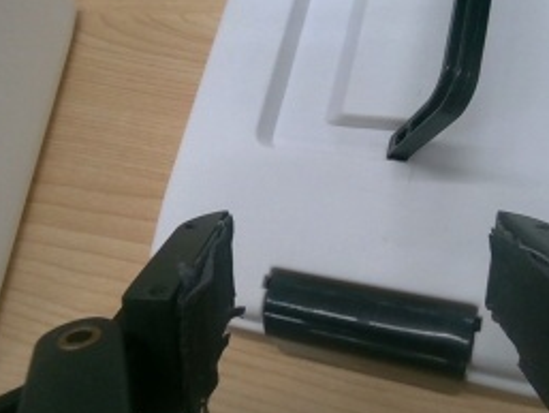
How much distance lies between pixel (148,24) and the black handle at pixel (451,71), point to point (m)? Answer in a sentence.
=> I'd say 0.19 m.
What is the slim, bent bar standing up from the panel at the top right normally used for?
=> It looks like a handle, which is used for gripping and lifting or pulling something.
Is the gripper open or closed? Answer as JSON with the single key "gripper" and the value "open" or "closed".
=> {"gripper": "open"}
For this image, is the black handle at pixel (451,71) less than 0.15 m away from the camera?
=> Yes.
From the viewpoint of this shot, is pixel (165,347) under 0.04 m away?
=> No.
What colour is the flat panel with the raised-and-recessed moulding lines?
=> White
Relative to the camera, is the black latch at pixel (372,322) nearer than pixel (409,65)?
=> Yes.
